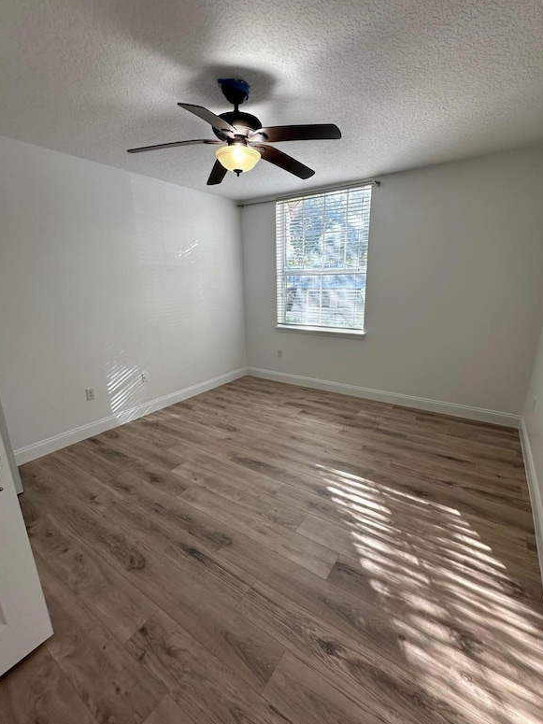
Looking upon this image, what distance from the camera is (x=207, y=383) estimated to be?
13.8 ft

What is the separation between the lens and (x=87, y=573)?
5.09 feet

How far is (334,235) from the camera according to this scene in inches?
145

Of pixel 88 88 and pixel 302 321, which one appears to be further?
pixel 302 321

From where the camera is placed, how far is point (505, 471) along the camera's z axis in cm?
233

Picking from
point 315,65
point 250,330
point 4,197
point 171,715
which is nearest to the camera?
point 171,715

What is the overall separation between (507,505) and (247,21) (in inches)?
115

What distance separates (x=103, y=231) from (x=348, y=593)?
10.9ft

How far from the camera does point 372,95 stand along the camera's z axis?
1.83m

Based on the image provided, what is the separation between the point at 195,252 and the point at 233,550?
3.22 meters

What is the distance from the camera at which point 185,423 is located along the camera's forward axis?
3221 mm

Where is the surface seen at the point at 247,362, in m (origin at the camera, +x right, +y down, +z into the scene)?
(-0.38, 0.02, 4.82)

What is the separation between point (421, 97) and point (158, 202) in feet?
8.29

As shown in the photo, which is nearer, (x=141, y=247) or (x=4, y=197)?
(x=4, y=197)

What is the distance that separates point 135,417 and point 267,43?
3.17 metres

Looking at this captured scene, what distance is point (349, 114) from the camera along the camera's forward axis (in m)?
2.04

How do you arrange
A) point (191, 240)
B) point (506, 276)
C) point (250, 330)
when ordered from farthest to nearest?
point (250, 330) → point (191, 240) → point (506, 276)

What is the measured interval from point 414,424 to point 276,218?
294 cm

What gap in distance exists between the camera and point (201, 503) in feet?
6.70

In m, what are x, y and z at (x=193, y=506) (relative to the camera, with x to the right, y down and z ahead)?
(-0.50, 0.94, 2.01)

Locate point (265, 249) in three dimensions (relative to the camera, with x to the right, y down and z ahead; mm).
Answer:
(-75, -1484, 4182)

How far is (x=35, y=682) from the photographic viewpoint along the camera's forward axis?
3.67ft

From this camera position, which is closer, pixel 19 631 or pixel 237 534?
pixel 19 631
